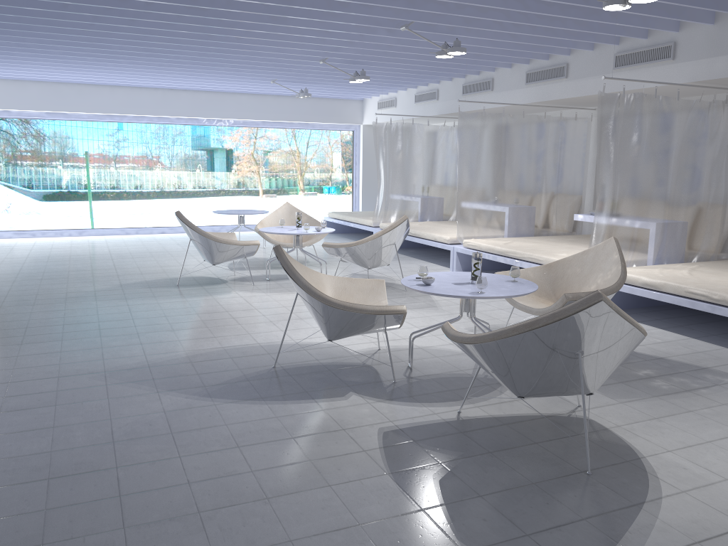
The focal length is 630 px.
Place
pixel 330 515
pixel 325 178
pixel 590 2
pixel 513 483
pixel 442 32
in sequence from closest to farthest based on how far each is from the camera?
pixel 330 515
pixel 513 483
pixel 590 2
pixel 442 32
pixel 325 178

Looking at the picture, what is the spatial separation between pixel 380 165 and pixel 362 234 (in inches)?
86.4

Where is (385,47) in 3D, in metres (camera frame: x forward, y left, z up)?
(6.80, -0.23, 2.43)

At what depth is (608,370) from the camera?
2806mm

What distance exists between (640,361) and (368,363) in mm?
1773

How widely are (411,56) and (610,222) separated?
127 inches

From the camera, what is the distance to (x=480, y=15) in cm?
524

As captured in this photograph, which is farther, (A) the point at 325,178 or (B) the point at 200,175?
(A) the point at 325,178

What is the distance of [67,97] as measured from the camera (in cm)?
999

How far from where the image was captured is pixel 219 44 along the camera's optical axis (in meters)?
6.76

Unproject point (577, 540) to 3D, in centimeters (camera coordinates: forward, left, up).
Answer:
(211, -72, -90)

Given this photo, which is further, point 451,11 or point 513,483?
point 451,11

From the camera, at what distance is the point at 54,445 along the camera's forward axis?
9.09 ft

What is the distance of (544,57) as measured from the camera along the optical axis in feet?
23.7

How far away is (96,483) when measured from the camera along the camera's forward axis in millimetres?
2451

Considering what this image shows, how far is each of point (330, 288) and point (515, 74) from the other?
494 cm

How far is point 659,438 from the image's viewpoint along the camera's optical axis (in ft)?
9.61

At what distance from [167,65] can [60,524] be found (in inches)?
283

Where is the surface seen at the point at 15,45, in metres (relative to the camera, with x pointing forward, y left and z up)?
(6.90, 3.81, 2.49)

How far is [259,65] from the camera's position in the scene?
8.00m

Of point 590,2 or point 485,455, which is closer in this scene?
point 485,455

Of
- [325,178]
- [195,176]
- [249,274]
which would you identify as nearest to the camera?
[249,274]

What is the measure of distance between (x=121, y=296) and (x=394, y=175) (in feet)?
15.7
